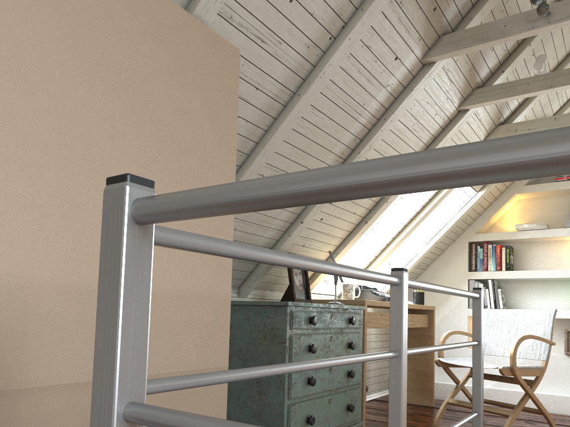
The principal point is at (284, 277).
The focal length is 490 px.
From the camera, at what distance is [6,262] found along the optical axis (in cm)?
95

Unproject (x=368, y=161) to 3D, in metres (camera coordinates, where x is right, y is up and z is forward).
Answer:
(0.05, 0.07, 0.29)

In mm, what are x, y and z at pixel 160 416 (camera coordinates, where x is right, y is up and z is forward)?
(-96, -107, 377)

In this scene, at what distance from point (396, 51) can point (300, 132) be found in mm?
527

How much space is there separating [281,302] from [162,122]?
3.60 ft

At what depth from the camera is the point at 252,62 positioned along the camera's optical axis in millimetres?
1699

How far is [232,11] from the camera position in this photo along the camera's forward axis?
1.52 m

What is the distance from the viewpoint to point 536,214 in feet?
13.8

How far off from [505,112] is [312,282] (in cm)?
162

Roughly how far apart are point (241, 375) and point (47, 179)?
2.17 ft

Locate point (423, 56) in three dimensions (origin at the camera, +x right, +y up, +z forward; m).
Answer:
(0.63, 1.00, 2.21)

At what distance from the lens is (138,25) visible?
123 centimetres

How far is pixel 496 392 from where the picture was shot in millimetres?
4019

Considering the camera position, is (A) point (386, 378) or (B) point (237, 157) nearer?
(B) point (237, 157)

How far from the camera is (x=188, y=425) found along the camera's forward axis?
0.36m

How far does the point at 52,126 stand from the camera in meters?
1.03

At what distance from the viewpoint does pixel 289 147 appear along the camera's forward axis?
2.14m

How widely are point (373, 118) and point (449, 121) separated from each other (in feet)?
2.22

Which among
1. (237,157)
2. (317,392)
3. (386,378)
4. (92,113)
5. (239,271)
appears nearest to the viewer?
(92,113)

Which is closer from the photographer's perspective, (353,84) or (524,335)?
(353,84)

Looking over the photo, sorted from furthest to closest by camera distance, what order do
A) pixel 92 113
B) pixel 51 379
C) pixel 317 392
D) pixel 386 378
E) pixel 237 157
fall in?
pixel 386 378 > pixel 317 392 > pixel 237 157 > pixel 92 113 > pixel 51 379

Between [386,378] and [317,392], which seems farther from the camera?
[386,378]

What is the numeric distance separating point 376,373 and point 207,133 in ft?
10.9
